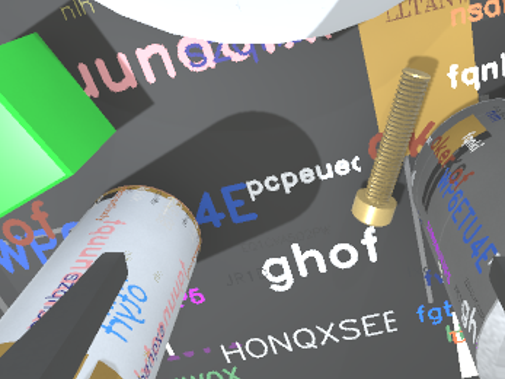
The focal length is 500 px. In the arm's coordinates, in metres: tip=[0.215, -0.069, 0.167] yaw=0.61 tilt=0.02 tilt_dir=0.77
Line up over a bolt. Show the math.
Bolt: at (392, 150)
Going straight down, the gripper lands at: (310, 108)
Gap right in the image ≈ 0.035 m
Gap up in the image ≈ -0.013 m
Image right, in the arm's axes = (cos(yaw), sin(yaw)) = (cos(0.61), sin(0.61)) = (0.820, 0.573)
Image up, in the arm's axes = (-sin(yaw), cos(yaw)) = (-0.573, 0.820)
Move = gap right × image right + gap up × image up = 0.035 × (0.820, 0.573) + (-0.013) × (-0.573, 0.820) = (0.036, 0.009) m
Goal = tip + move = (0.215, -0.069) + (0.036, 0.009) = (0.251, -0.060) m
Length of the move = √(0.036² + 0.009²) = 0.037 m
Lined up already (within 0.02 m)? 0.037 ≥ 0.02, so no
